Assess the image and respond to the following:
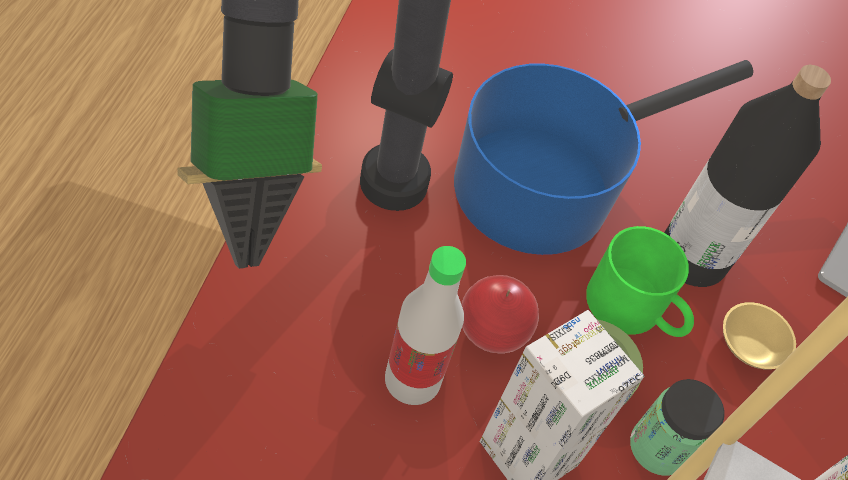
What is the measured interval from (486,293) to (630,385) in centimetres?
23.1

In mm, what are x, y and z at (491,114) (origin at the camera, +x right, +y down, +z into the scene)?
(83, -155, 1187)

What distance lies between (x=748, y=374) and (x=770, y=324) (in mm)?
71

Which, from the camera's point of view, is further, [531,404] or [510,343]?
[510,343]

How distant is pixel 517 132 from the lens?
1.229 metres

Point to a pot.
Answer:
(555, 152)

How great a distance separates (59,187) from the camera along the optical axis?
2.218 meters

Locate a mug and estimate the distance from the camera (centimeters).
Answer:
[645,271], 112.2 centimeters

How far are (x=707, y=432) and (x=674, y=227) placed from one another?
0.282 meters

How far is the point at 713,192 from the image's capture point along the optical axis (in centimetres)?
102.5

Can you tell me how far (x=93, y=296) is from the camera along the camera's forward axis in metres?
2.074

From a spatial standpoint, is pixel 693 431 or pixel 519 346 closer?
pixel 693 431

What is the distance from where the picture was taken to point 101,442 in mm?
1898

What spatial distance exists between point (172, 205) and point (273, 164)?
1671 millimetres

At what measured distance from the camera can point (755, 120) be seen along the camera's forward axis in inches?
37.44

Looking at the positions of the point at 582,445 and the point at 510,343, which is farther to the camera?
the point at 510,343

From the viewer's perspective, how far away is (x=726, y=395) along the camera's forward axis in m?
1.061

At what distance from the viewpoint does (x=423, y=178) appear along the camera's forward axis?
1126mm

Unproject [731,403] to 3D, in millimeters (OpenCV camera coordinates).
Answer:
(337, 179, 1056)
